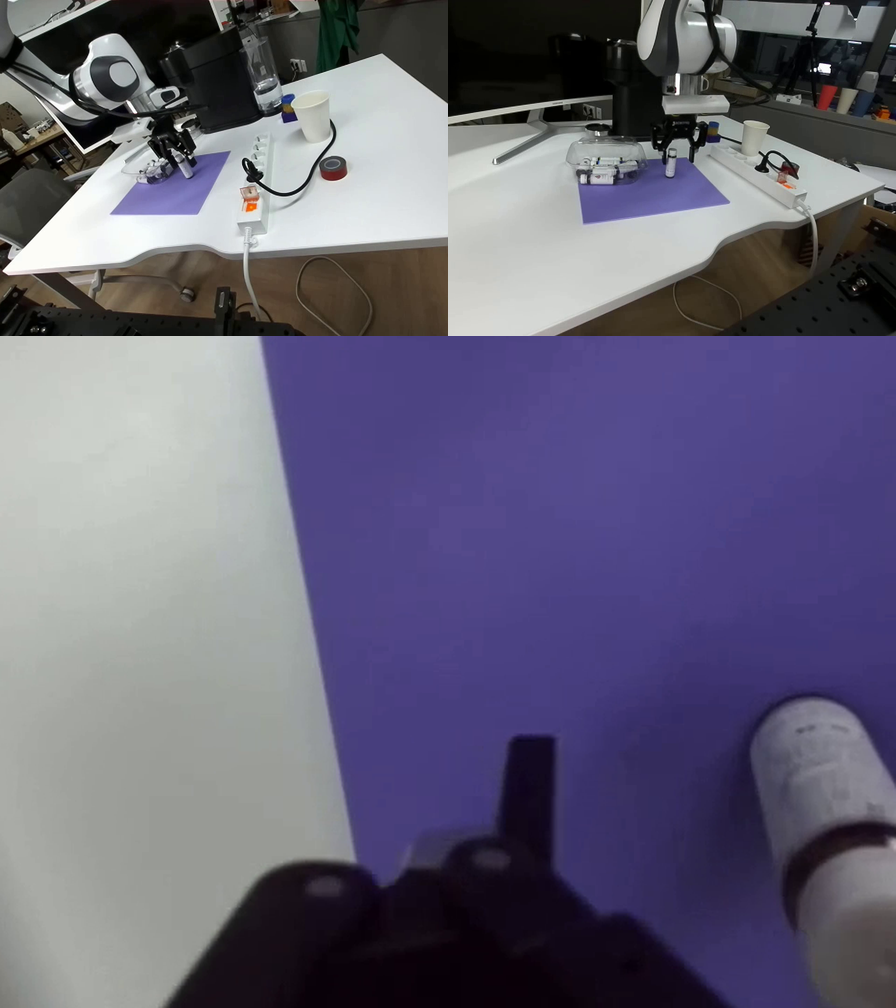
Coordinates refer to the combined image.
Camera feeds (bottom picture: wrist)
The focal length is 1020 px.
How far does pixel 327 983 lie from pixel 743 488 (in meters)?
0.13

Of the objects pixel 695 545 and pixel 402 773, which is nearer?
pixel 695 545

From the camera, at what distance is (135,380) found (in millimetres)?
209

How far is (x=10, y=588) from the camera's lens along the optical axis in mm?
228

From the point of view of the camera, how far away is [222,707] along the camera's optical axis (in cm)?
22.9

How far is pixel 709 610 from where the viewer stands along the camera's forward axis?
199 mm

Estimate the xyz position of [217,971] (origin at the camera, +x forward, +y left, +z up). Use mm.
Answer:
(103, 22, -29)

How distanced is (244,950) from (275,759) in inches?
4.96

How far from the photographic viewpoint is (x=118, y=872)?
247 millimetres

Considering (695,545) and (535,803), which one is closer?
(535,803)

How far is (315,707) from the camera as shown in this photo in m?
0.23

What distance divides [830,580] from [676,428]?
1.68 inches

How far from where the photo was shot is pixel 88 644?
229 mm

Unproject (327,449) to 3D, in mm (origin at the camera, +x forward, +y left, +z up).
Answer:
(203, 23, 43)

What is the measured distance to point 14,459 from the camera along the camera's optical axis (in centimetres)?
21.9

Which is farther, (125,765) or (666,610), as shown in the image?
(125,765)

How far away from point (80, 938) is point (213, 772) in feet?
0.19
